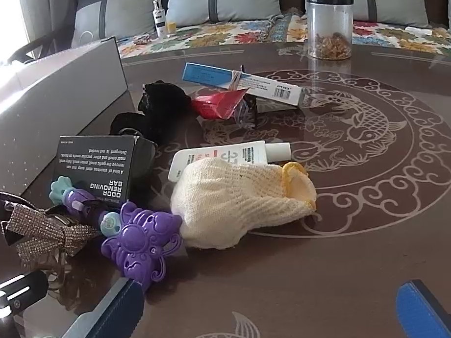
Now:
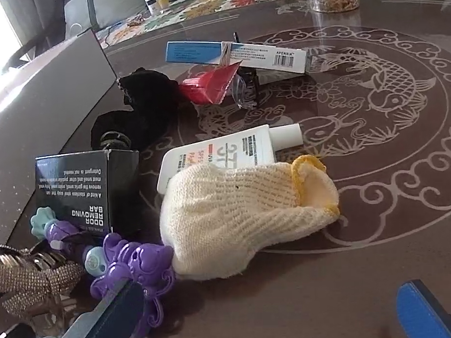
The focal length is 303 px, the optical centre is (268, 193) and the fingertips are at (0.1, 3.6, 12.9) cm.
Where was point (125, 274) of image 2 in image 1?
[139, 234]
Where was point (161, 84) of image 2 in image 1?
[177, 97]
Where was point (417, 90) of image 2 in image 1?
[389, 129]
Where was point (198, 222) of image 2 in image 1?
[208, 196]
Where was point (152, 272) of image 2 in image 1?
[163, 234]
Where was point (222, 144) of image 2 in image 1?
[225, 151]
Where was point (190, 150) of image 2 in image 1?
[198, 152]
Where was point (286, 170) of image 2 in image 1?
[278, 171]
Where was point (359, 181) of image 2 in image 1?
[332, 190]
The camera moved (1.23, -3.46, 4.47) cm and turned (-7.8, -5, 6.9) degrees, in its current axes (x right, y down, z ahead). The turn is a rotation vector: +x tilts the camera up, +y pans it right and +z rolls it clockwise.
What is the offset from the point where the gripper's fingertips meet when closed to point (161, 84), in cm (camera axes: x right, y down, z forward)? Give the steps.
Same point in image 1: (177, 97)
Lens distortion: too large to triangulate
Depth by eye ≈ 24.4 cm
Right of the camera ≈ -9.5 cm
Down from the camera ≈ -9.7 cm
From the fingertips = (right, down, depth) - fingertips = (-9.5, -9.7, 24.4) - (0.1, 3.6, 12.9) = (-9.6, -13.3, 11.5) cm
Between the fingers? no
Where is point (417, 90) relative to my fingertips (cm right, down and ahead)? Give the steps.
Same point in image 1: (389, 129)
Lens distortion: too large to triangulate
Depth by eye ≈ 23.9 cm
Right of the camera ≈ 13.6 cm
Down from the camera ≈ -9.4 cm
From the fingertips = (right, down, depth) - fingertips = (13.6, -9.4, 23.9) - (0.1, 3.6, 12.9) = (13.5, -13.0, 11.0) cm
Between the fingers? no
